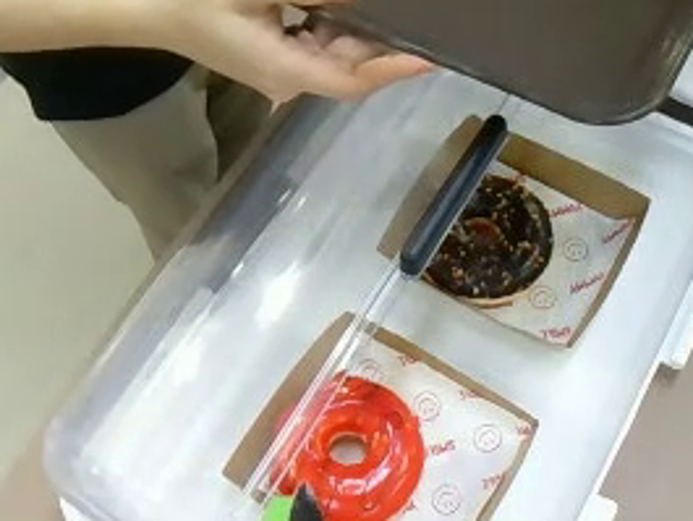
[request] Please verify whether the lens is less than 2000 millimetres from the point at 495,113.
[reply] yes
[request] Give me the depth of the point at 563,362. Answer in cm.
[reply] 61.9 centimetres
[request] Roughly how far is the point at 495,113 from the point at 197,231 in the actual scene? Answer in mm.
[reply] 227 millimetres
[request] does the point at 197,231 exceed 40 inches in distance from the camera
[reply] no
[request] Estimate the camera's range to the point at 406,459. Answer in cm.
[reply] 56.2 centimetres
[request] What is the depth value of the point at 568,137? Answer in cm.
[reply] 71.9 centimetres
